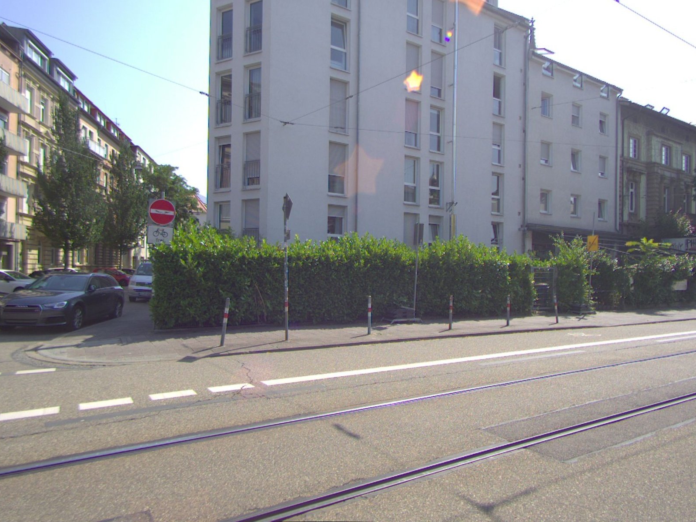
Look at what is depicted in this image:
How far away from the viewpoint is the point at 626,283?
827 inches

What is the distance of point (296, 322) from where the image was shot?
11302 millimetres

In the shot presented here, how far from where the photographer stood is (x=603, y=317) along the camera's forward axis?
1579cm

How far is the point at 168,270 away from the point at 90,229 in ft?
73.4

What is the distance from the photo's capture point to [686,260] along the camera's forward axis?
23768 mm

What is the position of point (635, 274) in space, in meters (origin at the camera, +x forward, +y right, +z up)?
(21.22, 13.67, -0.62)

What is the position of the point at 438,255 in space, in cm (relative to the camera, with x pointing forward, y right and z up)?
(1439, 299, 17)

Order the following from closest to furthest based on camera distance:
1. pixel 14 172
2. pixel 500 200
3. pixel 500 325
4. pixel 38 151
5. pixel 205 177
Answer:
pixel 500 325 < pixel 205 177 < pixel 500 200 < pixel 14 172 < pixel 38 151

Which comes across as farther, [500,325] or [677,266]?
[677,266]

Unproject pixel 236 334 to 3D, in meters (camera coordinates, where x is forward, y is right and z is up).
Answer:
(9.27, -2.45, -1.54)

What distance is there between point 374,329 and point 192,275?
4.58 meters

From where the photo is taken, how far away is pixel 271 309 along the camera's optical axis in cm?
1112

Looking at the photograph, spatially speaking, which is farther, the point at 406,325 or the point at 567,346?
the point at 406,325

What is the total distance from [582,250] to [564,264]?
2.97ft

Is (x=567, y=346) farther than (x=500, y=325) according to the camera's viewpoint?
No

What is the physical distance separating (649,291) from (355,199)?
49.1 ft

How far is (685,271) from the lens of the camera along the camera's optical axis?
944 inches

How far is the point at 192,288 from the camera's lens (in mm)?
9901

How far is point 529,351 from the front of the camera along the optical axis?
8.30m

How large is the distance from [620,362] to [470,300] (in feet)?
24.0

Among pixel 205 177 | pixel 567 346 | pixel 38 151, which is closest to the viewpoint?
pixel 567 346

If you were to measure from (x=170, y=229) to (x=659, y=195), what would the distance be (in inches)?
1492

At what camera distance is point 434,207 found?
72.8 ft
